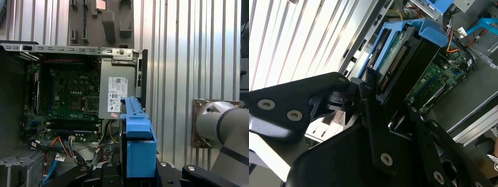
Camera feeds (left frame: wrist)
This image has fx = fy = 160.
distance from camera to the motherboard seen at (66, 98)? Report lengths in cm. 48 centimeters
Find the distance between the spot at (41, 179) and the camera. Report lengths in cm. 41 centimeters
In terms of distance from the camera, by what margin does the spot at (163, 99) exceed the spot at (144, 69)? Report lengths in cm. 18 centimeters
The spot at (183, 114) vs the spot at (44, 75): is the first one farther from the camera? yep
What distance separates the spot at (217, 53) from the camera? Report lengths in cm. 52 centimeters
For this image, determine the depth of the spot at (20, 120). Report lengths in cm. 47 centimeters
